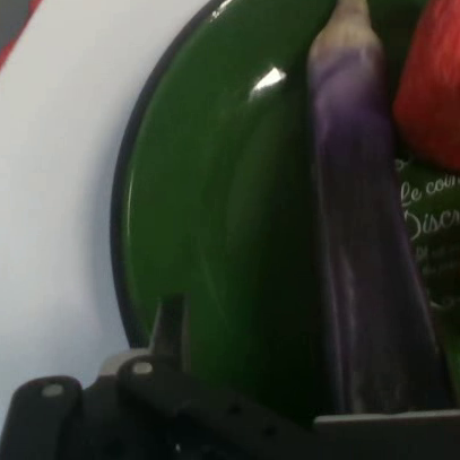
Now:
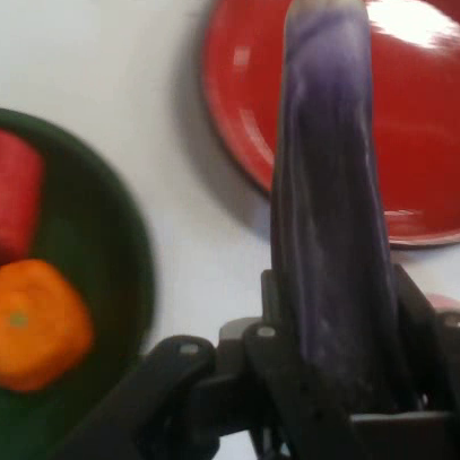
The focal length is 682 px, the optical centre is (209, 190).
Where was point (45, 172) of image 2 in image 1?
out of view
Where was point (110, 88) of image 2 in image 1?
out of view
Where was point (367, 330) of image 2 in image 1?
moved
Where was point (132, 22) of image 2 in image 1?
out of view
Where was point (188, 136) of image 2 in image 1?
out of view
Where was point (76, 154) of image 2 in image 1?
out of view
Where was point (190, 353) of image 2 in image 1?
on the gripper
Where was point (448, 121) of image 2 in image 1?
out of view
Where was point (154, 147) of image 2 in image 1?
out of view
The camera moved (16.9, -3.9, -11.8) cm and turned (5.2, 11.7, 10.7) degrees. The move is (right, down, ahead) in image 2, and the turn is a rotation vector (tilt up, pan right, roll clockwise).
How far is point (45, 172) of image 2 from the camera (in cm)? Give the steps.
Match in image 1: out of view, so can't triangulate
Estimated depth ≈ 39.3 cm
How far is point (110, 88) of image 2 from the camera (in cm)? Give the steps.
Match in image 1: out of view, so can't triangulate
Estimated depth ≈ 43.9 cm
